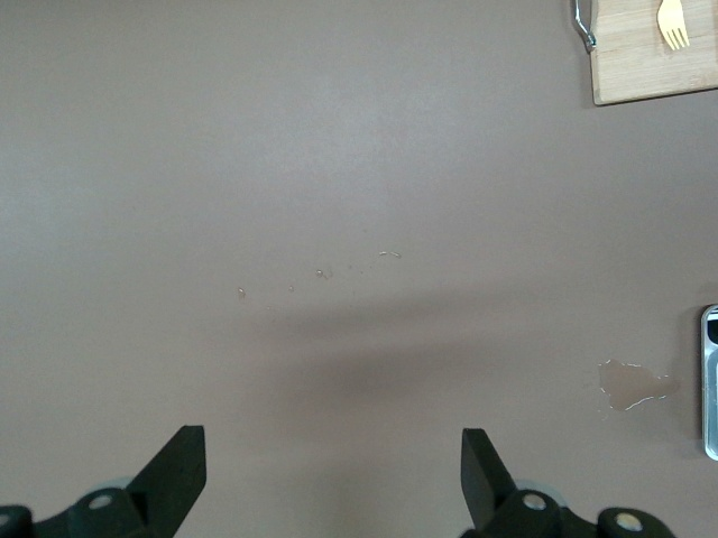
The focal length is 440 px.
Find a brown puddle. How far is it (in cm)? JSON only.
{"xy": [629, 386], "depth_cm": 55.3}
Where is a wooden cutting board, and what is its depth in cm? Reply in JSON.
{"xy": [634, 64], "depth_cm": 49.2}
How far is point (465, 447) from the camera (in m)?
0.148
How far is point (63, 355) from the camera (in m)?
0.573
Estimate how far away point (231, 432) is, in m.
0.580
